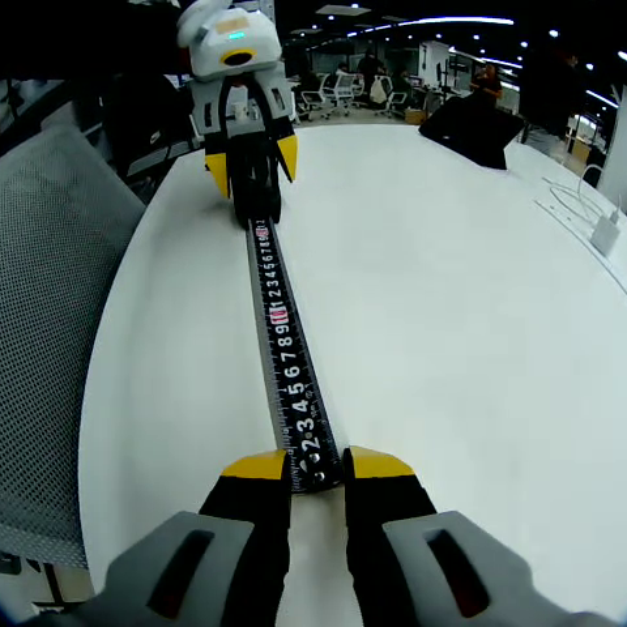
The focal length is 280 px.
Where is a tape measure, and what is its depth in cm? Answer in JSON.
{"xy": [301, 418], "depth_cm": 13.2}
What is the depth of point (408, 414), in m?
0.14
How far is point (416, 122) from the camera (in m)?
3.22
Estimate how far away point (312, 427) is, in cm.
12.9
